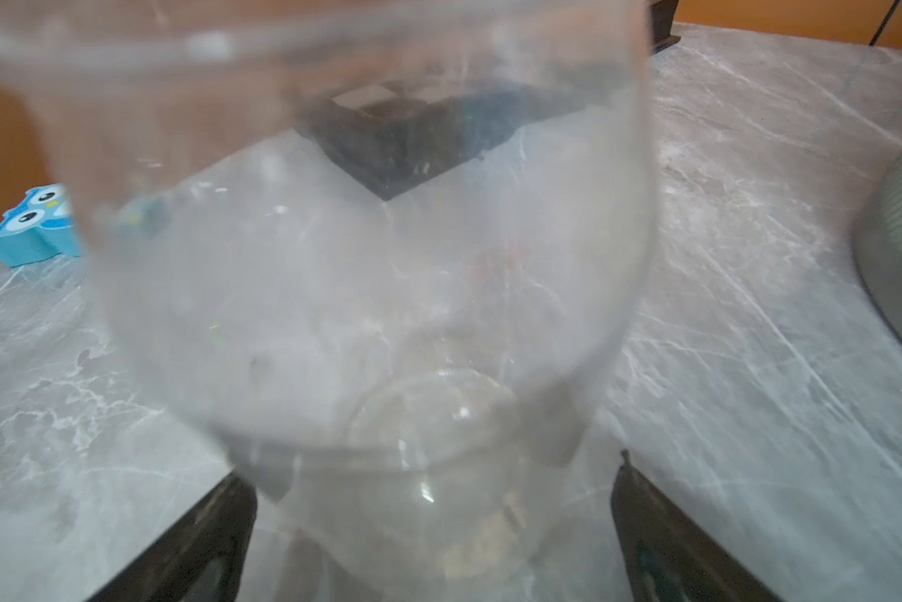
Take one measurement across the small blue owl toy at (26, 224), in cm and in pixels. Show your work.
Real size ~ 3.6 cm
Opposite edges: (23, 201), (33, 262)
Apparent size = sqrt((33 - 23)**2 + (262 - 201)**2) = 62 px
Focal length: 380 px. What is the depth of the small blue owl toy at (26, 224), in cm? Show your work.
Depth = focal length * real size / apparent size = 380 * 3.6 / 62 = 22.1 cm
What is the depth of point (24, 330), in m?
0.173
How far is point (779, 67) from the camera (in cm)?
28.6
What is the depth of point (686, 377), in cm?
12.8
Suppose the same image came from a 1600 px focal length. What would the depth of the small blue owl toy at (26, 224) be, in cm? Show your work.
Depth = focal length * real size / apparent size = 1600 * 3.6 / 62 = 92.9 cm
